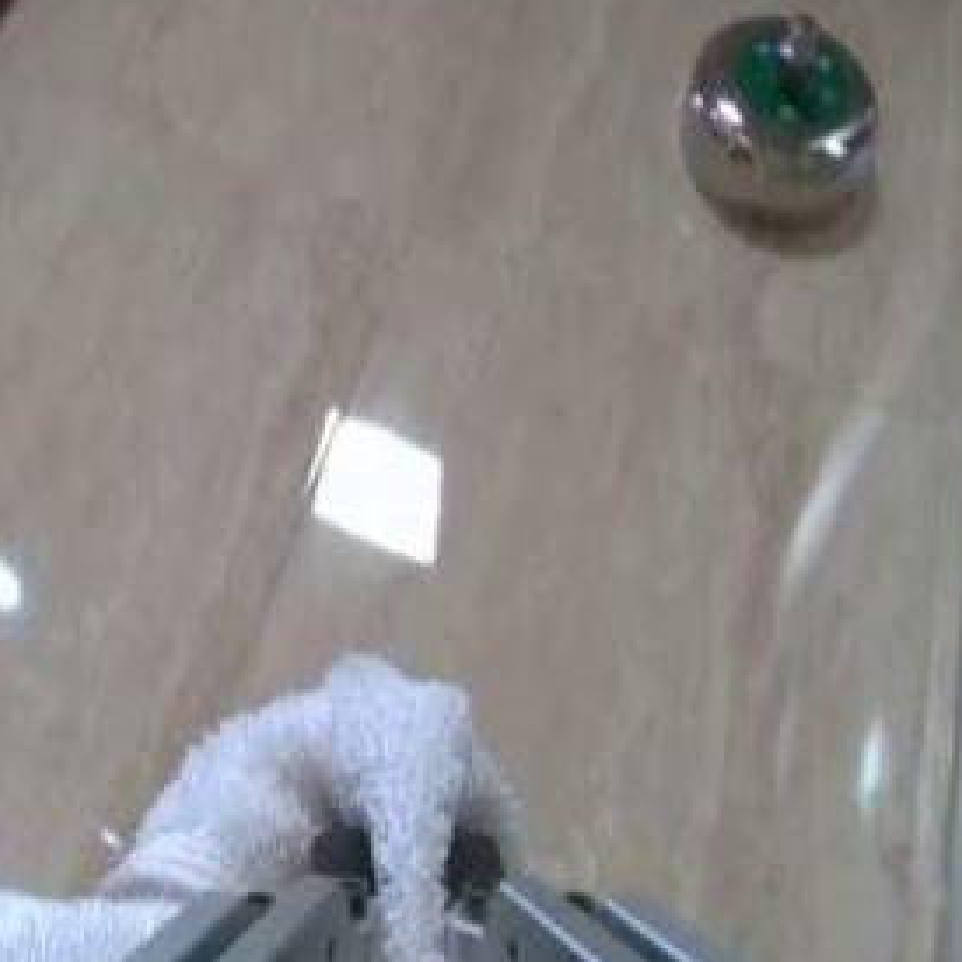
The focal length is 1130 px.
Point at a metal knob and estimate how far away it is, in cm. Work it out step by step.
Pixel: (781, 113)
Endpoints: (683, 120), (876, 120)
Span in pixels = 876 - 683 = 193 px
True span ≈ 8.9 cm
Distance from the camera = focal length · true span / span in pixels = 1130 · 8.9 / 193 = 52.1 cm
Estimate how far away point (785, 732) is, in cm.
41.9
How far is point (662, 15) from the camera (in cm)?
60.7
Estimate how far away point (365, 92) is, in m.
0.58
